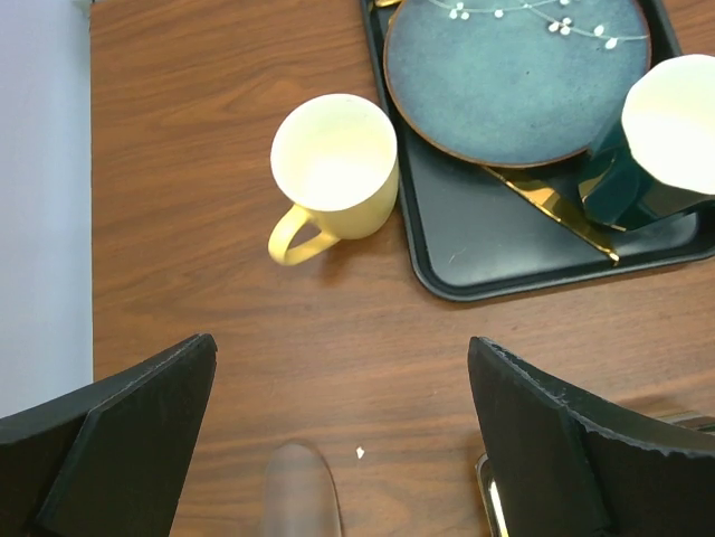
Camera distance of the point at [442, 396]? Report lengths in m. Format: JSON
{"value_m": 0.334}
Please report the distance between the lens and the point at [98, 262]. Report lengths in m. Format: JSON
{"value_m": 0.398}
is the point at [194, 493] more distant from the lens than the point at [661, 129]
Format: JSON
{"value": true}
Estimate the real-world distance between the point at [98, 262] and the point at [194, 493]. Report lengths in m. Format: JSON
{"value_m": 0.222}
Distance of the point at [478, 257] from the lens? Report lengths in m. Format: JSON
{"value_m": 0.351}
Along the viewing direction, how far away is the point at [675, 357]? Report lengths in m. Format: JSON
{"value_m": 0.318}
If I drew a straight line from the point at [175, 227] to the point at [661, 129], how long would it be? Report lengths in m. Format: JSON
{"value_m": 0.375}
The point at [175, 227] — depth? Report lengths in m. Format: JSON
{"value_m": 0.394}
